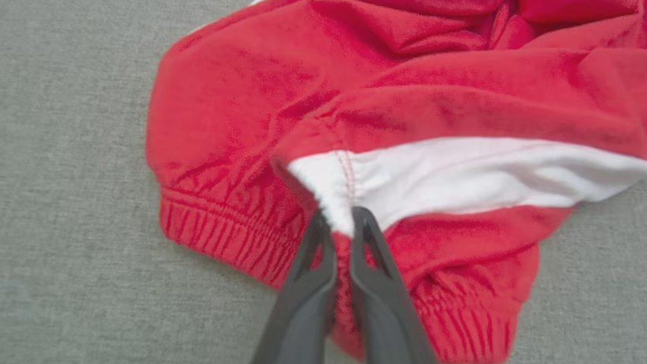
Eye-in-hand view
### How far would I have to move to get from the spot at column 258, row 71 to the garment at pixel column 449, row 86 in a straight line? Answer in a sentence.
The estimated distance from the garment at pixel column 449, row 86 to the spot at column 258, row 71 is 7.6 cm.

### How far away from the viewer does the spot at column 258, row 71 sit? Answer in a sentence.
Looking through the camera, the spot at column 258, row 71 is about 15.9 cm away.

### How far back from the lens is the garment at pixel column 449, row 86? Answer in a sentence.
The estimated depth of the garment at pixel column 449, row 86 from the camera is 12.3 cm.

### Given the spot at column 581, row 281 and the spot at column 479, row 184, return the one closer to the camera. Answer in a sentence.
Comparing the spot at column 581, row 281 and the spot at column 479, row 184, the smaller distance from the camera belongs to the spot at column 479, row 184.

